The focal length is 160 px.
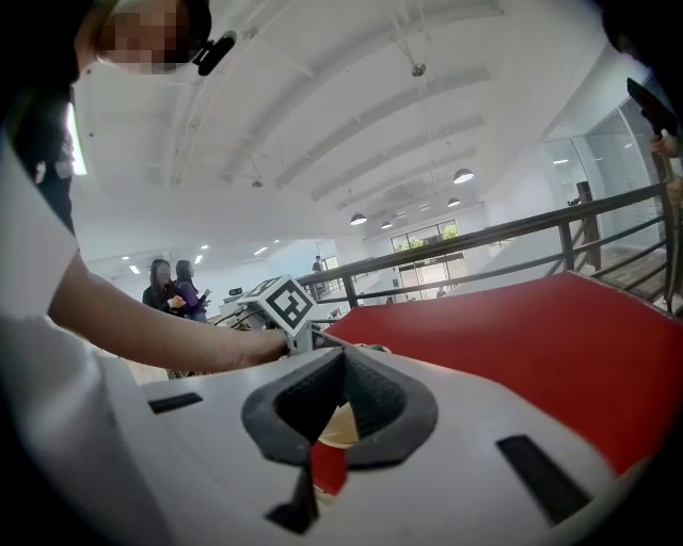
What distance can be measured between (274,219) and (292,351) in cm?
523.3

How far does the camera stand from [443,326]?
498mm

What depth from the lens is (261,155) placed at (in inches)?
108.57

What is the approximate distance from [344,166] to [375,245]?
3.73 meters

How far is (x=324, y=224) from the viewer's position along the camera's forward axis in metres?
5.92

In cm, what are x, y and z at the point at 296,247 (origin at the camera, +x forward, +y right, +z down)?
(601.8, -177.1, -80.4)

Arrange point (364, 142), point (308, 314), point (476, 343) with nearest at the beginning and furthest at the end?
point (308, 314) → point (476, 343) → point (364, 142)

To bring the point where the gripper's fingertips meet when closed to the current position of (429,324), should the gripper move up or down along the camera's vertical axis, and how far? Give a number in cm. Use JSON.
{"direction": "down", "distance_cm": 16.0}

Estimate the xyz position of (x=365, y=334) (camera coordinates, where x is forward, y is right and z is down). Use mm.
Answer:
(638, 97, 274)

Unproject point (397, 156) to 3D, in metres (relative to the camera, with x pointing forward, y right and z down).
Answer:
(4.007, 1.621, -3.302)

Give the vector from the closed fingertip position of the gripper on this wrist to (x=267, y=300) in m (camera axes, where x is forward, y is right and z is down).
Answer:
(0.078, -0.084, -0.015)

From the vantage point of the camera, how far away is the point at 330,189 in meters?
5.22

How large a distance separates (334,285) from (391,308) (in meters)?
5.66

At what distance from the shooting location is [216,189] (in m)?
3.15

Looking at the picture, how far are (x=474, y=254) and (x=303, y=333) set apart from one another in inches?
297.84

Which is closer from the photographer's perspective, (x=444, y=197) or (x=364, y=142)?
(x=364, y=142)

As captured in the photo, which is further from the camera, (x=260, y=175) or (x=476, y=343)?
(x=260, y=175)

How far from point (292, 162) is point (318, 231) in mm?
2554

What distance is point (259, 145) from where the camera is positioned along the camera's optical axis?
247.1 centimetres

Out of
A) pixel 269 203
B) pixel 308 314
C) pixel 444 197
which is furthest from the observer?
pixel 444 197

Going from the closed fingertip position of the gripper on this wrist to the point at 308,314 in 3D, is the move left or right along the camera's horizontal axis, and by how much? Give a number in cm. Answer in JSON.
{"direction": "left", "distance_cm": 3.9}

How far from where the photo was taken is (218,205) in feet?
11.20

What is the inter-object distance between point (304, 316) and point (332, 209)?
645.9 centimetres

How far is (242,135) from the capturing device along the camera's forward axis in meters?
2.23

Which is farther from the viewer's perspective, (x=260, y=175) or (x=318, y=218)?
(x=318, y=218)

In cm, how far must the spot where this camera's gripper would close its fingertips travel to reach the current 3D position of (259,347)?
15.6

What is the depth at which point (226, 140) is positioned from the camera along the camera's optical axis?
2.14 m
